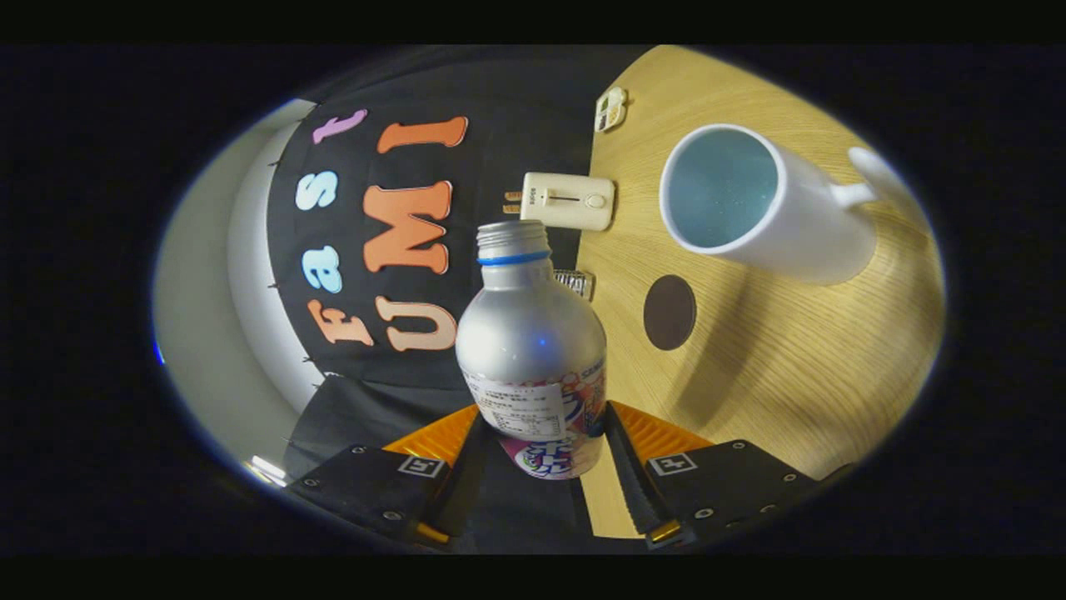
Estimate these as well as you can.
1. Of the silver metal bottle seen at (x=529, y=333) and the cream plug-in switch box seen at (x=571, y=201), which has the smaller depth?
The silver metal bottle.
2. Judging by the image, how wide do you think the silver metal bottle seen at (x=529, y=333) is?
6.1cm.
